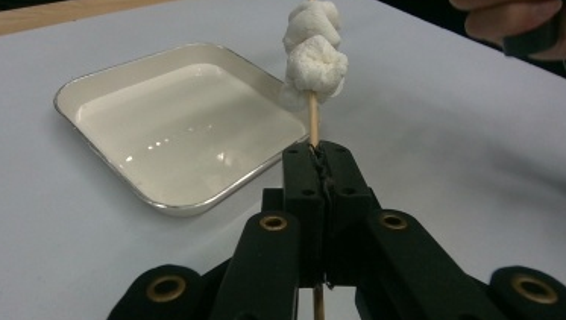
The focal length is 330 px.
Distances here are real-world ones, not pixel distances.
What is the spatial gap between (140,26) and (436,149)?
12.61 inches

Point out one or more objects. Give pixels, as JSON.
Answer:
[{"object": "thin wooden skewer", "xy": [313, 122]}]

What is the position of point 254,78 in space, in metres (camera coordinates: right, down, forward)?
(-0.026, -0.073, 0.292)

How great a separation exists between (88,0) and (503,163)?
1.633 feet

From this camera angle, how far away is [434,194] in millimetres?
243

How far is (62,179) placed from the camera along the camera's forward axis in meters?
0.201

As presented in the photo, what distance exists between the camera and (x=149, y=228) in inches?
7.39

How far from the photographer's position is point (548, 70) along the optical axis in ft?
1.437

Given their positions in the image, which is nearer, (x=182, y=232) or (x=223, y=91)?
(x=182, y=232)

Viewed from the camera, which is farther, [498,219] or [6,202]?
[498,219]

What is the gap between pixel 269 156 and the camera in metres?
0.241

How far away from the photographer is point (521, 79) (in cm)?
40.7

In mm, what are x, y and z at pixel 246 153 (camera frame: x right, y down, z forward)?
(-26, -4, 238)

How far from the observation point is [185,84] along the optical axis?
0.286 m

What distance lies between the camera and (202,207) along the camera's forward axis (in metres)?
0.186

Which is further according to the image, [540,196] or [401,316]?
[540,196]

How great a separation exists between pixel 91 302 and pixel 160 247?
3.9cm

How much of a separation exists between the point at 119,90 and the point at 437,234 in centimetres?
26.1
